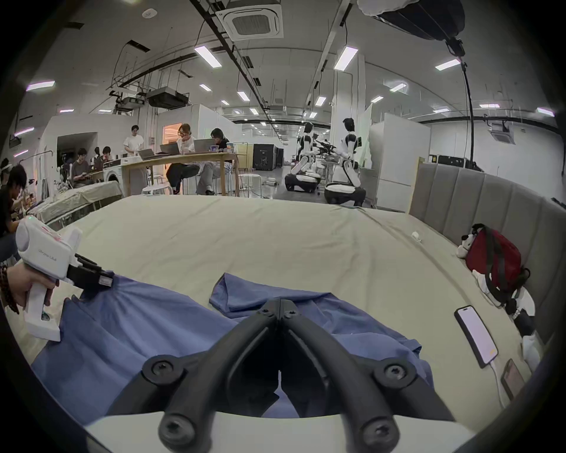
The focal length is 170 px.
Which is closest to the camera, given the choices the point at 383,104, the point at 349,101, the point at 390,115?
the point at 390,115

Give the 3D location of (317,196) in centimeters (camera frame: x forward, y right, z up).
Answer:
(329.4, 68.0, 61.2)

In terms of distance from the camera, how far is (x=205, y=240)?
0.433 m

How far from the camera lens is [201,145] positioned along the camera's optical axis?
5.833ft

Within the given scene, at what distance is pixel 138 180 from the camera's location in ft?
6.214

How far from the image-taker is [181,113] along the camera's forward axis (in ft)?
16.465

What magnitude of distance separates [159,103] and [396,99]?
1003.7 cm

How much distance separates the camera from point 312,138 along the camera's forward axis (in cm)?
320.0

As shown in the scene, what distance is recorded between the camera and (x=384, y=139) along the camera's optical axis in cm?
225.9

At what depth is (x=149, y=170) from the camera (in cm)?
210.8

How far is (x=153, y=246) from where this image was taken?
1.211ft

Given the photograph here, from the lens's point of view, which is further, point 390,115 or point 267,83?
point 267,83

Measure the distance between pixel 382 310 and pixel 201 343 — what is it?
0.292 metres

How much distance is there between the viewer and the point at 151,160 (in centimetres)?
147.4

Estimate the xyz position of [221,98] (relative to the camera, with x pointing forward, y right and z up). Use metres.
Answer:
(6.596, -3.158, 6.538)

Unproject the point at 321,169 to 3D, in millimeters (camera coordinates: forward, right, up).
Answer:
(3981, 965, 1426)

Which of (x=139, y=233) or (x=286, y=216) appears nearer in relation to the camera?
(x=139, y=233)

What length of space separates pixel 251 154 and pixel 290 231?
7816mm

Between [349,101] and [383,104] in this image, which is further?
[383,104]

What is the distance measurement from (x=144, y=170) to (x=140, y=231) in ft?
8.300

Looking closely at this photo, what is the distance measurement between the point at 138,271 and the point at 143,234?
0.211m

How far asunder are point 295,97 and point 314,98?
3.437ft

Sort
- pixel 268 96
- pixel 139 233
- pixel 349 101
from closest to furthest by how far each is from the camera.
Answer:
pixel 139 233
pixel 349 101
pixel 268 96
